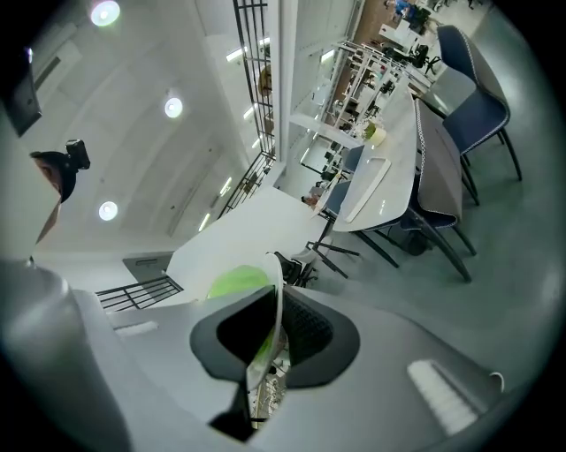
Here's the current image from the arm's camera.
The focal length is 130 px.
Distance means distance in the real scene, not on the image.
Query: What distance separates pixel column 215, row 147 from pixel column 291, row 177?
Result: 391 centimetres.
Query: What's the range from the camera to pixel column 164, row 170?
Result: 385 centimetres.
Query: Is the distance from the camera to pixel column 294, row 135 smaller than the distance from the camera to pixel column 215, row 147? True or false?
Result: True.
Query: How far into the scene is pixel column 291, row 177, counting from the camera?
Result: 602 centimetres.
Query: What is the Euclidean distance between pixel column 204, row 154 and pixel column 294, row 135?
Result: 397 centimetres.
